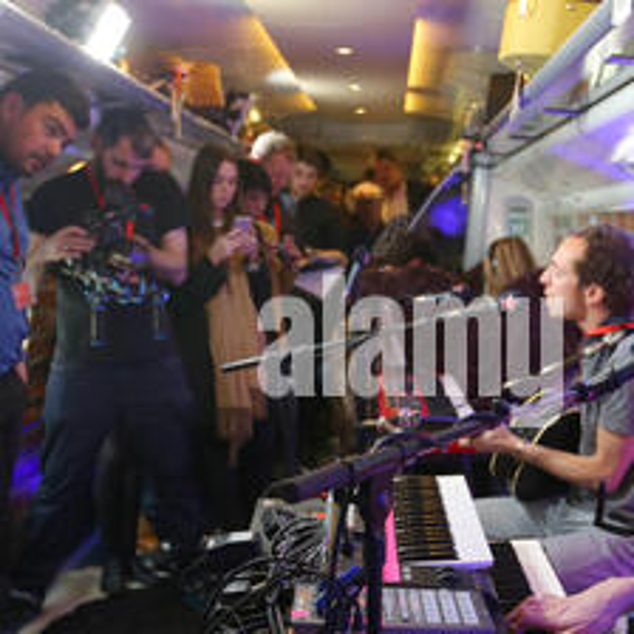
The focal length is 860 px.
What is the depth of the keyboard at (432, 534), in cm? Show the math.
Opposite edges: (386, 542), (489, 542)
Real size ≈ 22.9 cm
Size in the image = 489 − 386 = 103 px
Depth = focal length × real size ÷ size in the image = 860 × 22.9 ÷ 103 = 191.2 cm
